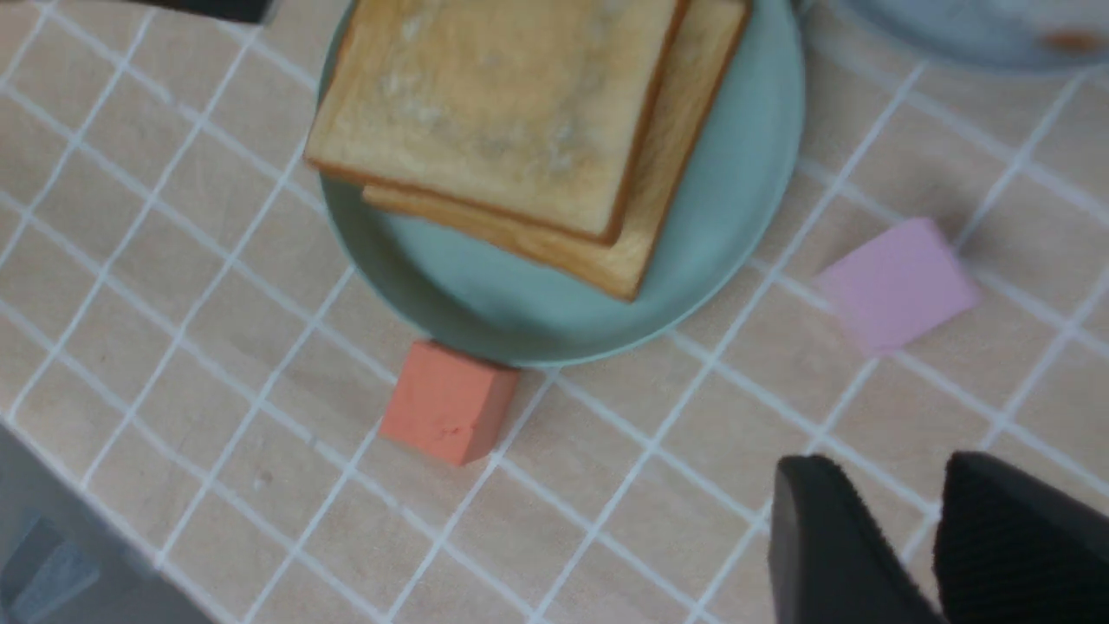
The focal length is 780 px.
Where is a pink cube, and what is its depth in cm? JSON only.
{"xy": [898, 287], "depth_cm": 25.8}
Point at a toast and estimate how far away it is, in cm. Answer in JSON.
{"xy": [487, 105], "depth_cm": 27.1}
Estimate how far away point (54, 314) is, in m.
0.352
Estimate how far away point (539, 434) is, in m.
0.312
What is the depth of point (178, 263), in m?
0.343
